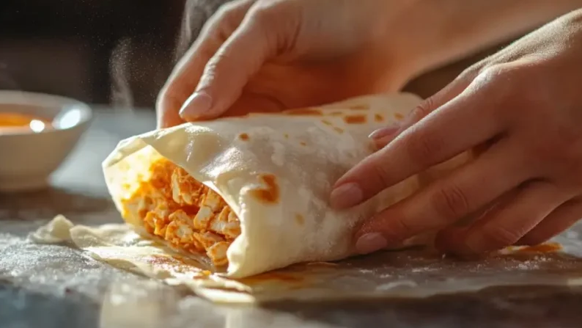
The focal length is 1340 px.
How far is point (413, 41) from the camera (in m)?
0.72
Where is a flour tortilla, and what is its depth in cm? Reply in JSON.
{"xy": [281, 159], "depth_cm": 56.3}
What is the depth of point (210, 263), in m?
0.56
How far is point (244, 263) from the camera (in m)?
0.53
